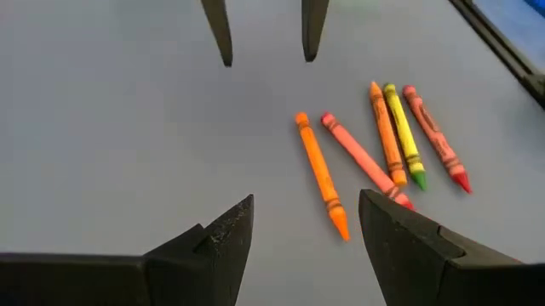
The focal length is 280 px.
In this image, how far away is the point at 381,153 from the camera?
187 millimetres

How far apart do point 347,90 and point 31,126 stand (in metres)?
0.239

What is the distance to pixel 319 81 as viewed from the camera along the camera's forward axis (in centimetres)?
22.8

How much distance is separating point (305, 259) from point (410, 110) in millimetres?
138

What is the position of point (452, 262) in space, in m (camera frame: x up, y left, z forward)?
(-0.021, -0.036, 0.055)

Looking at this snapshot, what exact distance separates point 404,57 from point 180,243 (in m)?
0.254

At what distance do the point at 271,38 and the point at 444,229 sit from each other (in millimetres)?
234

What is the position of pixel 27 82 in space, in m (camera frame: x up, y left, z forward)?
(0.061, 0.204, 0.225)

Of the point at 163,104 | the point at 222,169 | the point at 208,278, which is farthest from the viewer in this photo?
the point at 163,104

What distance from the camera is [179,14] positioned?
28.2cm

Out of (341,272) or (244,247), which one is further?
(341,272)

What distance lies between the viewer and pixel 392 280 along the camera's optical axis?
0.078 metres

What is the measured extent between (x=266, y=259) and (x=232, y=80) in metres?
0.146

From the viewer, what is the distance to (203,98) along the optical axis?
0.216 metres

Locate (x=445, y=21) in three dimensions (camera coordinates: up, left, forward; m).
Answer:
(0.138, -0.176, 0.281)

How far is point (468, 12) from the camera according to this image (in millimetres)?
287

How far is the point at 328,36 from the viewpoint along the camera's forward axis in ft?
0.860

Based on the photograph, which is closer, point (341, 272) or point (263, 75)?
point (341, 272)

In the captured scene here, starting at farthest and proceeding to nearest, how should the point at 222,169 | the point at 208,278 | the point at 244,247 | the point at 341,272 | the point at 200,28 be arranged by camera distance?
the point at 200,28, the point at 222,169, the point at 341,272, the point at 244,247, the point at 208,278

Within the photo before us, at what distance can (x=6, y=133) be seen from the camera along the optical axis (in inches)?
7.69

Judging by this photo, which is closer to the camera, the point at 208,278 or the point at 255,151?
the point at 208,278

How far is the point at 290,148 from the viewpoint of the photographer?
190 millimetres

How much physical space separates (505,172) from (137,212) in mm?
236
